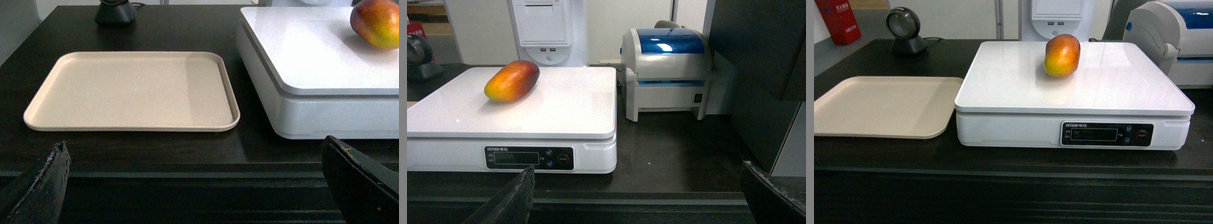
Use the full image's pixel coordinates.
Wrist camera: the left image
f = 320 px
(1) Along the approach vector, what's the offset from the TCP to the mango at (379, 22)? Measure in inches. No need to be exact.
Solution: About 12 in.
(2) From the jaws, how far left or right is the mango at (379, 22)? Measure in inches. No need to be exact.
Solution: Right by 11 in.
